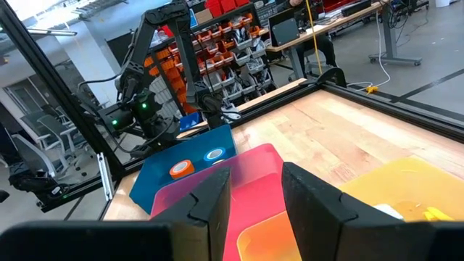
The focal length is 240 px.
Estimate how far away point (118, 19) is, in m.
4.51
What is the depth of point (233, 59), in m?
2.42
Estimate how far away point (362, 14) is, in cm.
244.8
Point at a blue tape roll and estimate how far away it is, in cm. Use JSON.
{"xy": [216, 154], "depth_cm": 61.2}
